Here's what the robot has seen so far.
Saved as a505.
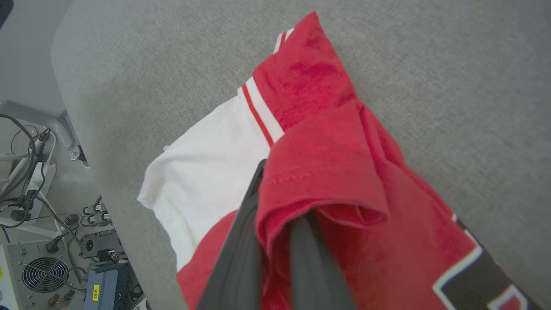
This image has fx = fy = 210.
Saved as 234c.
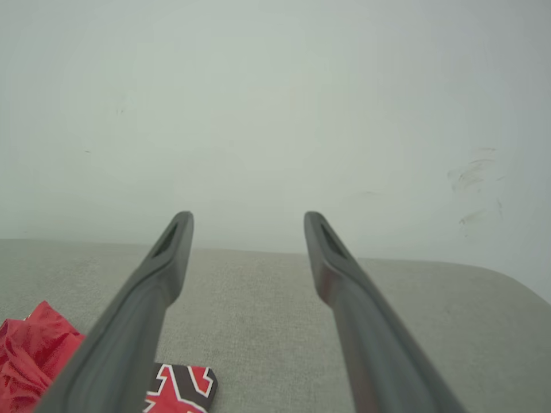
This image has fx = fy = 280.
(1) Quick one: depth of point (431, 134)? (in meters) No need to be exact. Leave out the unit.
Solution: 0.57
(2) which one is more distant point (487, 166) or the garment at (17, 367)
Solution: point (487, 166)
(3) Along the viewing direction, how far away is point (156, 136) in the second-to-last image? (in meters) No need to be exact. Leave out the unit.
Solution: 0.20
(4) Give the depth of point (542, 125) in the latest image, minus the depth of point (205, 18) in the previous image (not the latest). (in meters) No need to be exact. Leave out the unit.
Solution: 0.33
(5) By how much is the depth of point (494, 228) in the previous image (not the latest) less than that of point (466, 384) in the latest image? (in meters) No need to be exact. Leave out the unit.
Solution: 0.16
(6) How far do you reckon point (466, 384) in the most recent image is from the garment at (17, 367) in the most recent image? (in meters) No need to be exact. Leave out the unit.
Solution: 0.39
